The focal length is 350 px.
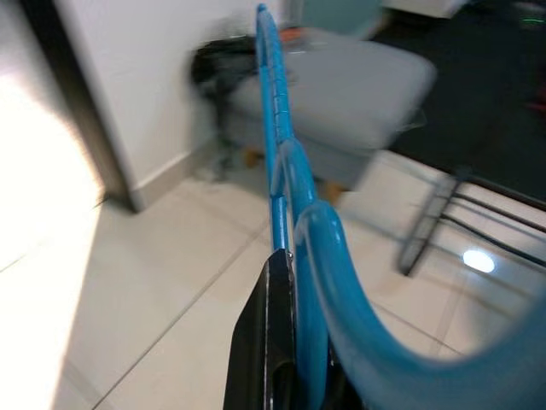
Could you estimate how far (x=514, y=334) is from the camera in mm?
60

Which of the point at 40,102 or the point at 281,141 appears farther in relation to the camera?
the point at 40,102

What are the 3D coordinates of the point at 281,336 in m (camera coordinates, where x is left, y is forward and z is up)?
(-0.001, 0.071, -0.027)

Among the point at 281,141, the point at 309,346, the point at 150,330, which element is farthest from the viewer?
the point at 150,330

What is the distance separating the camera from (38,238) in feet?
3.462

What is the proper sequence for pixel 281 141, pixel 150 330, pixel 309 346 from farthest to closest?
pixel 150 330 → pixel 281 141 → pixel 309 346

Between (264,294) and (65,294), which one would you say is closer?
(264,294)

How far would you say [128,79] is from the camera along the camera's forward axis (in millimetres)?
888

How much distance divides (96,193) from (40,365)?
0.536 meters

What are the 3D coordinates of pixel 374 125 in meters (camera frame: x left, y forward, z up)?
(-0.248, 0.891, 0.202)

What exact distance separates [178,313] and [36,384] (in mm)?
342

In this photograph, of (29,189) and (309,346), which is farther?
(29,189)

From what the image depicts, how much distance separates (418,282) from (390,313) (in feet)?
0.466

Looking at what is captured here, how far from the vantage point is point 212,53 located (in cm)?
98.3

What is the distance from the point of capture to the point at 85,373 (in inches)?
32.16

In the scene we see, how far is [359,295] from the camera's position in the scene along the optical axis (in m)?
0.061

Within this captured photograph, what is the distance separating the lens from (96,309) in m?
0.915

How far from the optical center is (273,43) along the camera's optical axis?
147 millimetres

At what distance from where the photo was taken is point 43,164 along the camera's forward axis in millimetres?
967

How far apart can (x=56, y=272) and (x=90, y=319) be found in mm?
194

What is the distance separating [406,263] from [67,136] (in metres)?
1.041

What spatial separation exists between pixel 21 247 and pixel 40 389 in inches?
17.19

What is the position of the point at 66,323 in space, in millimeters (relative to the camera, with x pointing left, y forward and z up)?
(540, 890, -304)
